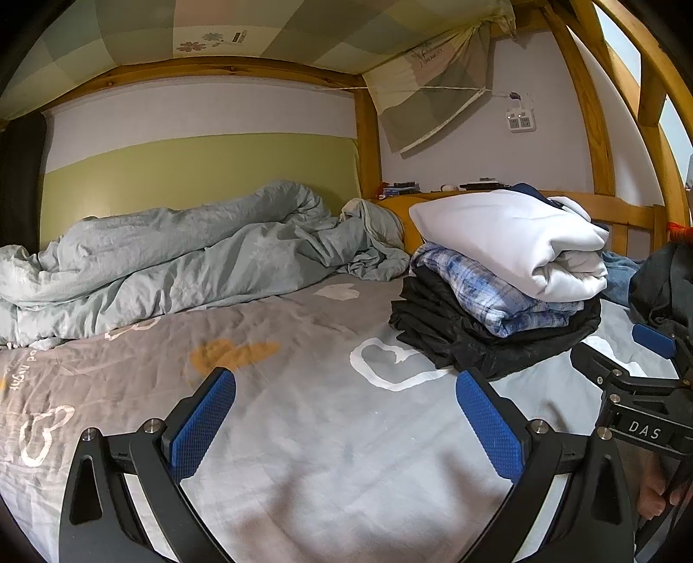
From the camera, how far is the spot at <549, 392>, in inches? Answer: 7.4 in, roughly.
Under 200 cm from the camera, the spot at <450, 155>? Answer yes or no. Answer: yes
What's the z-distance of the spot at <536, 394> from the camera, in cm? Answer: Depth: 19.3 cm.
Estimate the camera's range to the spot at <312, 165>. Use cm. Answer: Depth: 107.7 cm.
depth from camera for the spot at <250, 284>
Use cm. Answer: Maybe 60.2 cm.
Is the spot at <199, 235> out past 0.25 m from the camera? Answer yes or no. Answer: yes
